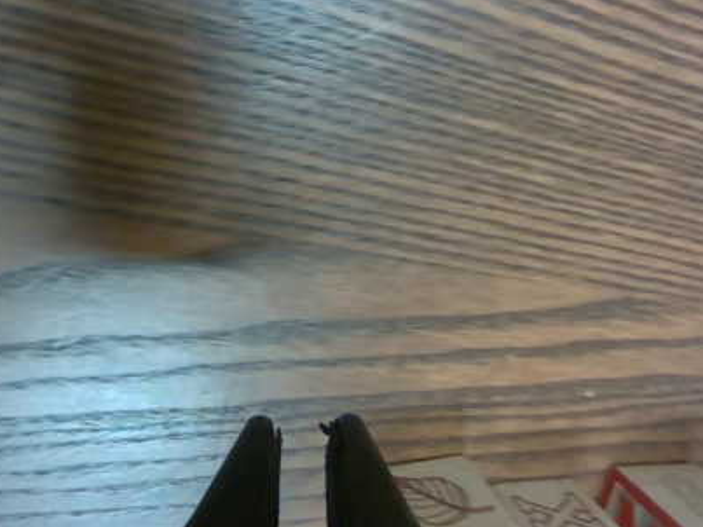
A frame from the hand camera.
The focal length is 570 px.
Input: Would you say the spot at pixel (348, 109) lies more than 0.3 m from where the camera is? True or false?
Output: false
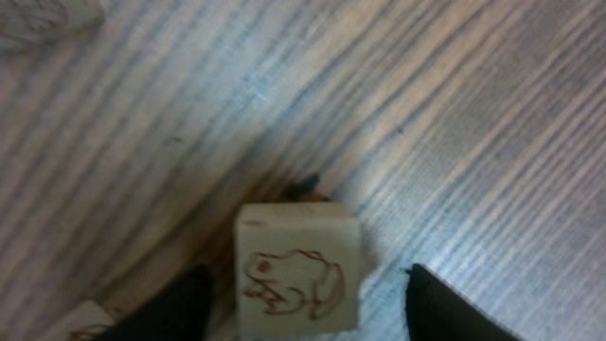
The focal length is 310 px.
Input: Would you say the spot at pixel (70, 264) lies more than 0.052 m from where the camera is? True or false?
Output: true
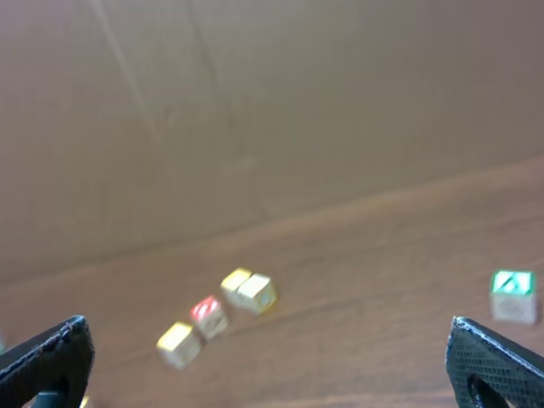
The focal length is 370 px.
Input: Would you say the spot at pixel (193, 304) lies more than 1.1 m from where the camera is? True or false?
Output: false
